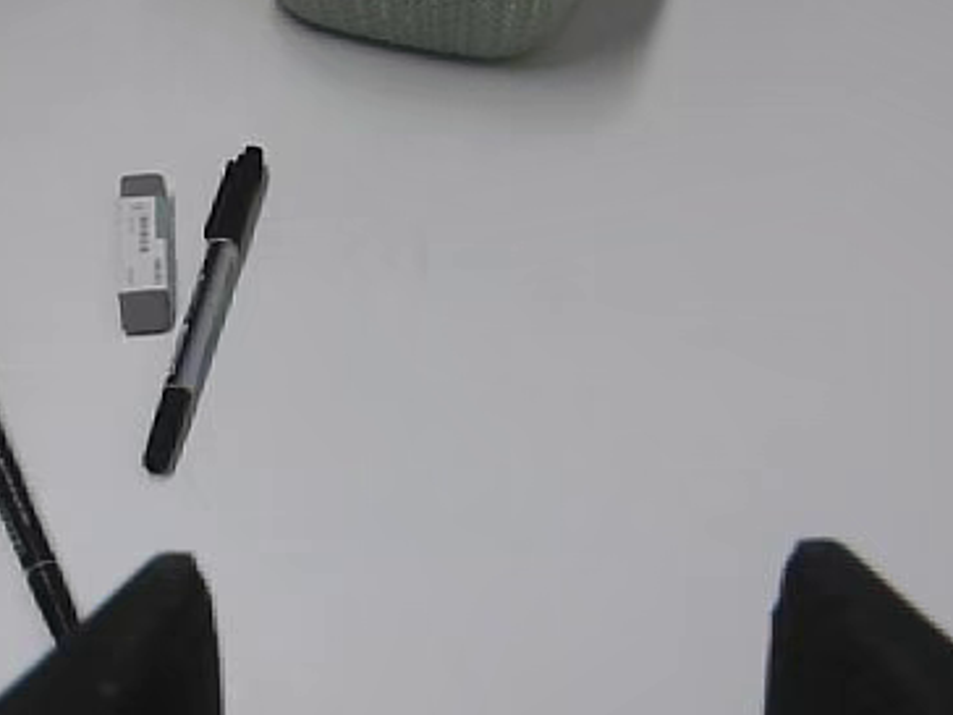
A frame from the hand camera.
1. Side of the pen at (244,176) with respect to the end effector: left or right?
Left.
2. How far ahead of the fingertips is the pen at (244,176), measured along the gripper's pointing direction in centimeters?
34.8cm.
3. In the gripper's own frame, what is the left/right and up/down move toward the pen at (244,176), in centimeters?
Left: 8.5cm; down: 5.1cm.
